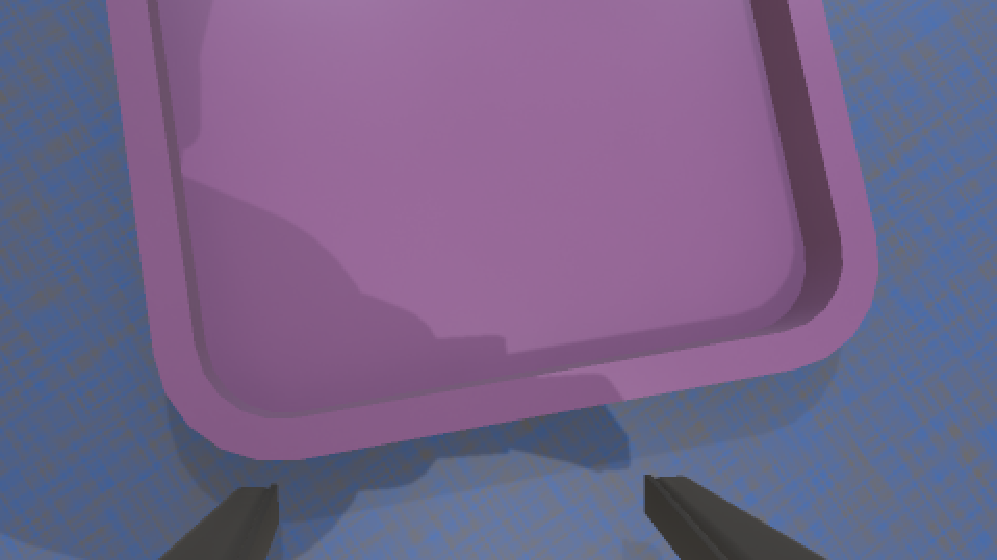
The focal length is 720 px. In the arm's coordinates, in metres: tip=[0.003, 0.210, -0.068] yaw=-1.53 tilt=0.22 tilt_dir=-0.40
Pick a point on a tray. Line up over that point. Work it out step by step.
Tray: pixel (475, 153)
Where the gripper would land: (450, 484)
Error right in the image ~ 0.007 m
Error up in the image ~ 0.068 m
Image right, in the arm's axes = (cos(yaw), sin(yaw)) = (cos(-1.53), sin(-1.53)) = (0.041, -0.999)
Image up, in the arm's axes = (-sin(yaw), cos(yaw)) = (0.999, 0.041)
Move = error right * image right + error up * image up = 0.007 * (0.041, -0.999) + 0.068 * (0.999, 0.041) = (0.068, -0.004) m
Goal = tip + move = (0.003, 0.210) + (0.068, -0.004) = (0.071, 0.206) m
Length of the move = sqrt(0.068**2 + (-0.004)**2) = 0.068 m
Lined up to begin with (within 0.02 m)? 0.068 >= 0.02, so no
